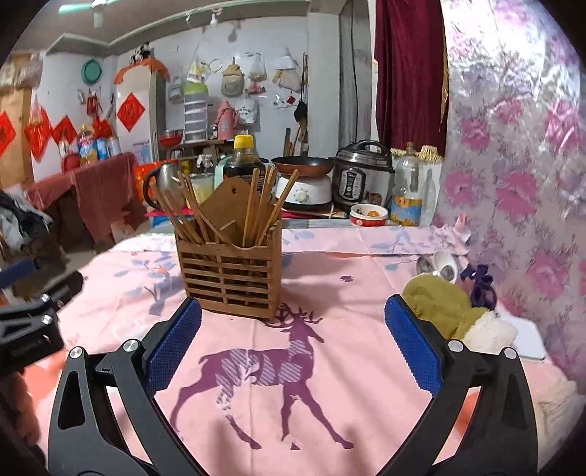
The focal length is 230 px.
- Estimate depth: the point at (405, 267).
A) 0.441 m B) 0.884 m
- A) 0.441 m
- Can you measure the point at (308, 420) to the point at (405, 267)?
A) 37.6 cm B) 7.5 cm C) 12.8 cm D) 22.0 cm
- A) 37.6 cm
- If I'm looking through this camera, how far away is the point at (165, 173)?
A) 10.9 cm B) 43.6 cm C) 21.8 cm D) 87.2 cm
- D) 87.2 cm
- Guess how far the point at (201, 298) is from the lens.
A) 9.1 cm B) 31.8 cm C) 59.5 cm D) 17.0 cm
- B) 31.8 cm
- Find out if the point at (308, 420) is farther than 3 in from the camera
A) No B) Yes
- B) Yes
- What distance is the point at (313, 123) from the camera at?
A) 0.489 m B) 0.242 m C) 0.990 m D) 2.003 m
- D) 2.003 m
